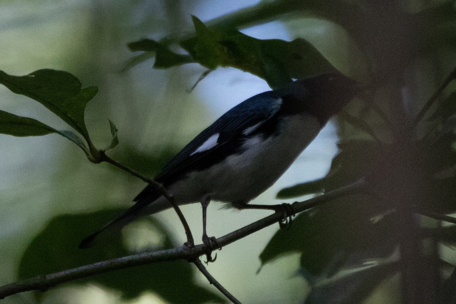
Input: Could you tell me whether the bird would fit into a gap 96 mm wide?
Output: yes
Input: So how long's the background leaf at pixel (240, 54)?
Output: approximately 83 mm
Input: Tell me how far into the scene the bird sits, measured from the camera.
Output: approximately 292 mm
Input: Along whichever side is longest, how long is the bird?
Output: approximately 146 mm
